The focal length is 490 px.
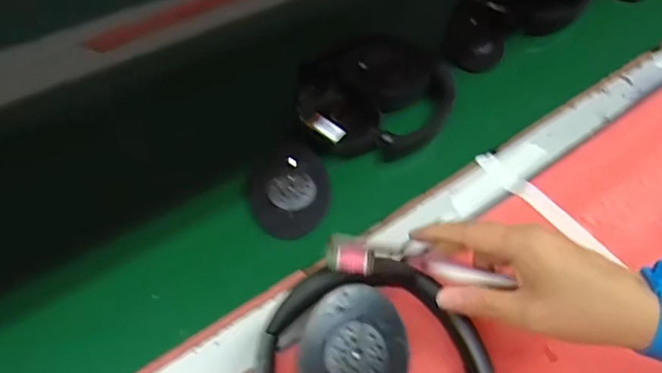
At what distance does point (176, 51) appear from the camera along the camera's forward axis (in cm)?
53.1

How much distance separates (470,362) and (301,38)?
0.357m

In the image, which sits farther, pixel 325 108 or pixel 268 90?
pixel 268 90

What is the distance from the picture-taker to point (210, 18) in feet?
1.742

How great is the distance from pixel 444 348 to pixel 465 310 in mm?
62

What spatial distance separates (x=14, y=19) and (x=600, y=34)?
114.9 centimetres

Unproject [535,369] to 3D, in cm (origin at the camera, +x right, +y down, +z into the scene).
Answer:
(15.1, 13.5, 36.1)

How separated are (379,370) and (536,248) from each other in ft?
0.403

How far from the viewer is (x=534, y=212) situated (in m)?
0.430

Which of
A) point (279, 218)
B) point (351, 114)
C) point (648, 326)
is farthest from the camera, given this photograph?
point (351, 114)

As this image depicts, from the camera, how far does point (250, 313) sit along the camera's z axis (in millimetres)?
371

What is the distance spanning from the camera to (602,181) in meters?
0.464

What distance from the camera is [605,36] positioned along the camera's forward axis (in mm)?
632

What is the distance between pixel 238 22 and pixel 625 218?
425 mm

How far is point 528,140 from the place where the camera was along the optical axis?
0.495 meters

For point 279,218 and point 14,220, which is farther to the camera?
point 14,220

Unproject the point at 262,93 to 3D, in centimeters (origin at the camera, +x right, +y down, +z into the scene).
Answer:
(-7.5, -10.2, 53.6)

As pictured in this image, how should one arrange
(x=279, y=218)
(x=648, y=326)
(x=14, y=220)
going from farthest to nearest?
1. (x=14, y=220)
2. (x=279, y=218)
3. (x=648, y=326)

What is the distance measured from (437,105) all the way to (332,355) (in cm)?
28.4

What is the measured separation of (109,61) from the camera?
0.506 m

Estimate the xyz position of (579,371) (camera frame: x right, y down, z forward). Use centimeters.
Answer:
(17.9, 13.3, 35.2)

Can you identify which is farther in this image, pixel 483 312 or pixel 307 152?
pixel 307 152

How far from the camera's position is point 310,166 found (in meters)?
0.434
